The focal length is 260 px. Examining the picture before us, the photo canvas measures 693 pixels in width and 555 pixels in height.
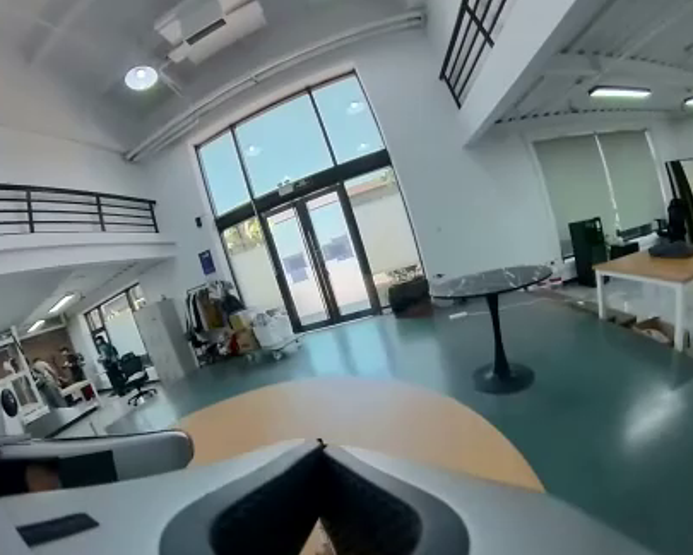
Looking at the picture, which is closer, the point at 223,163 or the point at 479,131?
the point at 479,131

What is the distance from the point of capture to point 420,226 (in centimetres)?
404.5

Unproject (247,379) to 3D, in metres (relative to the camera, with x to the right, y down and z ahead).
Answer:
(-1.321, 1.340, 3.094)

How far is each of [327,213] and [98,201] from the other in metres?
4.055

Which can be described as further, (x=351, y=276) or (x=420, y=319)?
(x=351, y=276)

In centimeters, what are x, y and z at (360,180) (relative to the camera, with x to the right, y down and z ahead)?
(24.2, -164.9, 435.7)

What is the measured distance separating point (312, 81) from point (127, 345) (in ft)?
24.878

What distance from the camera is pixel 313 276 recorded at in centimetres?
462.6

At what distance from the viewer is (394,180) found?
426.8 centimetres

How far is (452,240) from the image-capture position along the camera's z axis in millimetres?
3977

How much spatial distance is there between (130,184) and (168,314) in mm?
2827

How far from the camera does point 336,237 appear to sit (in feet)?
14.815

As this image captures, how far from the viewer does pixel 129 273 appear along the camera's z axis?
4960 mm

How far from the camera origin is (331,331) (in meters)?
4.306

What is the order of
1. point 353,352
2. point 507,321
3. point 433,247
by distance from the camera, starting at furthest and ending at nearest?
1. point 433,247
2. point 353,352
3. point 507,321

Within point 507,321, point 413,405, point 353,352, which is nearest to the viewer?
point 413,405

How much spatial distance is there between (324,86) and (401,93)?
1405 mm

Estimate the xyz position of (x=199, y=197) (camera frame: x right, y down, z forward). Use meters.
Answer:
(-2.812, -1.624, 4.547)

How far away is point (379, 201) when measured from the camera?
14.265 feet

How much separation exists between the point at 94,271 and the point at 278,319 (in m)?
3.864

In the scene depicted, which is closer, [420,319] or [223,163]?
[420,319]

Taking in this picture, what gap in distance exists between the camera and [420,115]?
387.3cm

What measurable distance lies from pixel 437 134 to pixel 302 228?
8.953 feet
